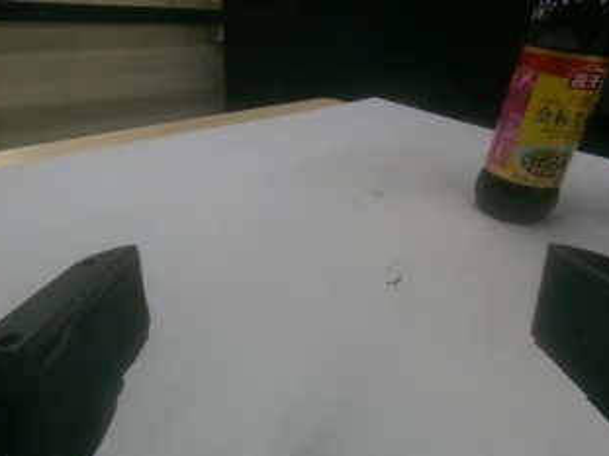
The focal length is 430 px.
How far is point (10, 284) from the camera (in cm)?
23.3
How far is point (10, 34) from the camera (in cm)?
122.0
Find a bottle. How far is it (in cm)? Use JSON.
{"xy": [572, 45], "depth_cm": 28.3}
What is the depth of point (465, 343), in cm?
22.4
